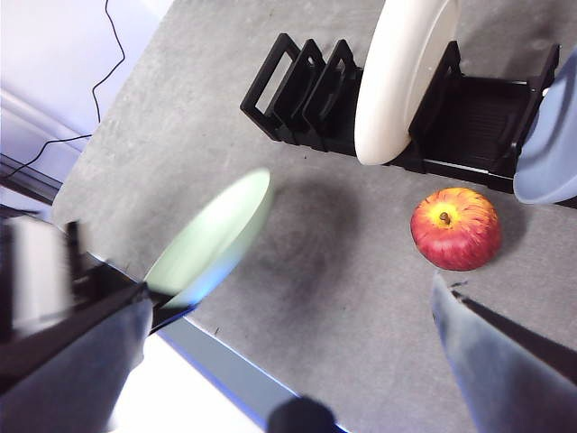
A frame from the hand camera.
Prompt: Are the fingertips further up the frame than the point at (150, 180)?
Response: No.

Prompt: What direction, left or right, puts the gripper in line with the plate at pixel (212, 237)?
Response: Going by the photo, left.

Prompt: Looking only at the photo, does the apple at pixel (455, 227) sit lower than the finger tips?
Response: No.

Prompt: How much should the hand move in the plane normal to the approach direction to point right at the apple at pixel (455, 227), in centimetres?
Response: The in-plane displacement from the gripper axis to the apple at pixel (455, 227) amounts to 13.4 centimetres right and 6.0 centimetres down.

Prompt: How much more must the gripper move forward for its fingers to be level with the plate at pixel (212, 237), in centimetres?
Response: Close to 30.4 centimetres.

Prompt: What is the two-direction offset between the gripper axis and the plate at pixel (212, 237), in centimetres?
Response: Move the gripper 9.4 centimetres left and 11.8 centimetres down.

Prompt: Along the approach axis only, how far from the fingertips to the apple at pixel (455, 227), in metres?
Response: Roughly 0.197 metres ahead of the tips.

